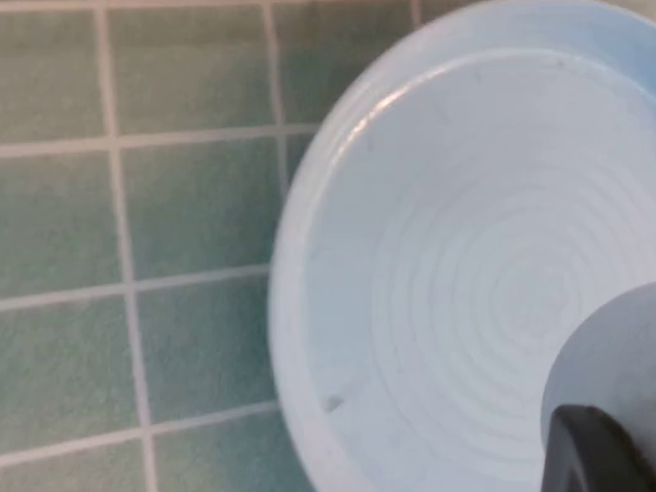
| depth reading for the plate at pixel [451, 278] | 25 centimeters |
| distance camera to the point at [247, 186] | 24 centimeters |
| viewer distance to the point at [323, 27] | 26 centimeters |
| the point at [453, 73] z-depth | 26 centimeters |
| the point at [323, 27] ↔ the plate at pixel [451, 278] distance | 9 centimeters |
